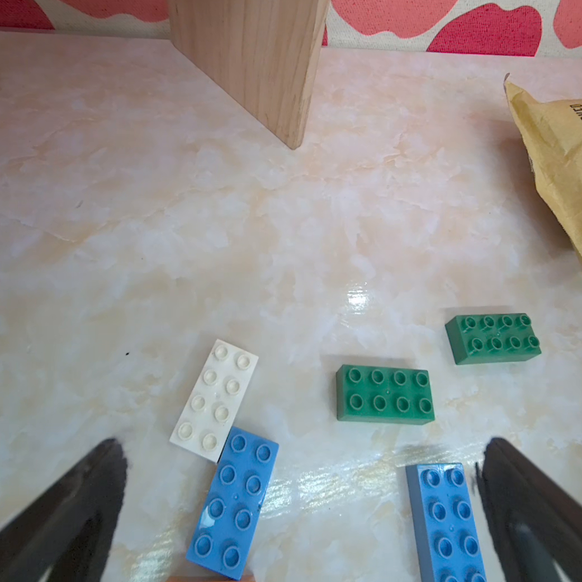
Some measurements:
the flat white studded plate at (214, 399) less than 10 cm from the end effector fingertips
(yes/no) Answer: no
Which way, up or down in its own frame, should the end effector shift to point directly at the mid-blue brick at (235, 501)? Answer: down
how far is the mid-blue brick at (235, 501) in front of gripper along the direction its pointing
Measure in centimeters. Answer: 6.5 cm
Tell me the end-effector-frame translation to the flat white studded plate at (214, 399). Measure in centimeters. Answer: 5.8 cm to the left, then 10.2 cm down, then 10.8 cm forward
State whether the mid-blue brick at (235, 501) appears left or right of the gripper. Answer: left
